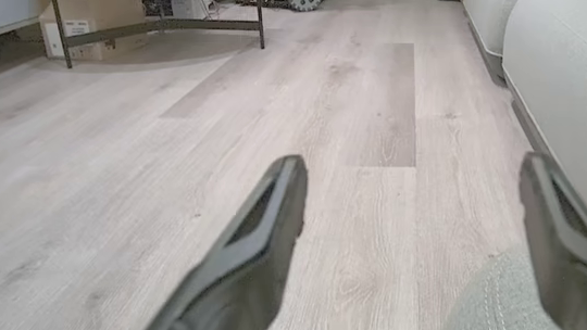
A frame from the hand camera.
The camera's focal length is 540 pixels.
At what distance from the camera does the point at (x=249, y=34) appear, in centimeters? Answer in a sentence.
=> The camera sees the point at (x=249, y=34) at a depth of 246.8 centimeters.
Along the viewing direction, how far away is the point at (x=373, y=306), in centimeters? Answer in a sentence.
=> The distance from the camera to the point at (x=373, y=306) is 81.2 centimeters.
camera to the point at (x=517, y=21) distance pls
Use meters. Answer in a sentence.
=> Looking through the camera, the point at (x=517, y=21) is about 1.258 meters away.
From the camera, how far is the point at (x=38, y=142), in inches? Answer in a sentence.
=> The distance between the lens and the point at (x=38, y=142) is 59.2 inches.
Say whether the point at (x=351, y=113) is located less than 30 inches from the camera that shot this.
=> No
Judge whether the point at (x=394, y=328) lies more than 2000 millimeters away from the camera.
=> No
